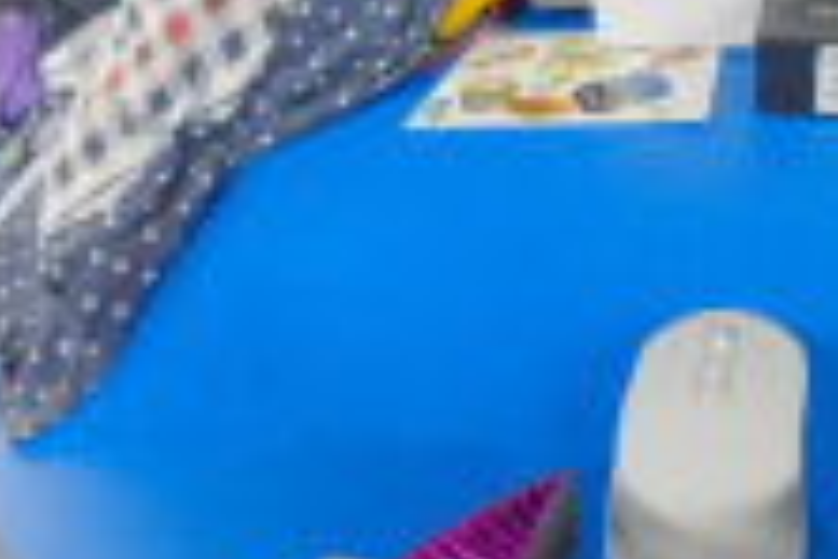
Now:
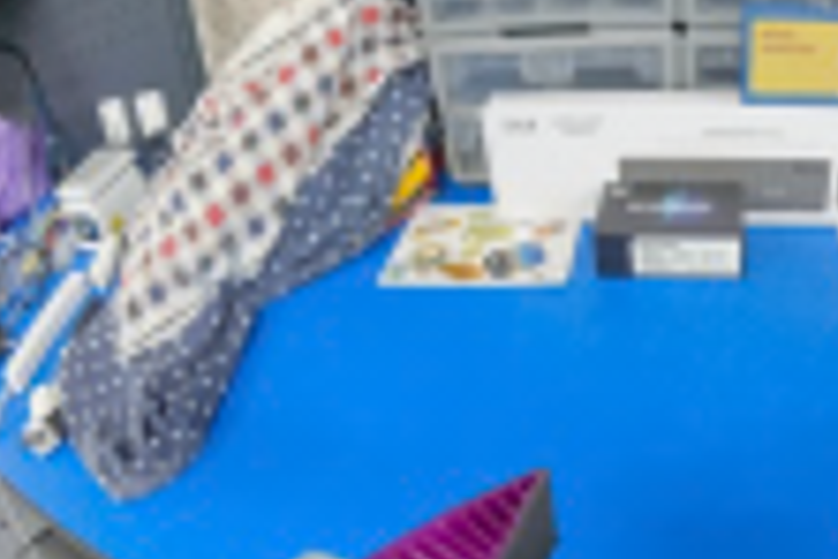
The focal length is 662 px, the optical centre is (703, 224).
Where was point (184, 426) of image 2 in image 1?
[79, 334]
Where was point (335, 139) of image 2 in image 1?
out of view
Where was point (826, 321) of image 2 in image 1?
out of view
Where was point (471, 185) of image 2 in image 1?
[559, 11]
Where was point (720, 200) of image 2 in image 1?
out of view
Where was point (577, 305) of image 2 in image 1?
[723, 151]
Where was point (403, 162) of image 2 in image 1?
out of view
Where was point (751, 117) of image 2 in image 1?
out of view
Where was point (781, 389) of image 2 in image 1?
out of view
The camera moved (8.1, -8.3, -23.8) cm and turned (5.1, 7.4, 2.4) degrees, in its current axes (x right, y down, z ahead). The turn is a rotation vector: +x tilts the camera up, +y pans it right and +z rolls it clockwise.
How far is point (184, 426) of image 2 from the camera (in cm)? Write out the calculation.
Match in image 1: (79, 334)
Lens distortion: too large to triangulate
Estimated depth ≈ 41.6 cm
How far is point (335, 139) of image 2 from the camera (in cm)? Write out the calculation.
Match in image 1: out of view, so can't triangulate
Estimated depth ≈ 62.9 cm
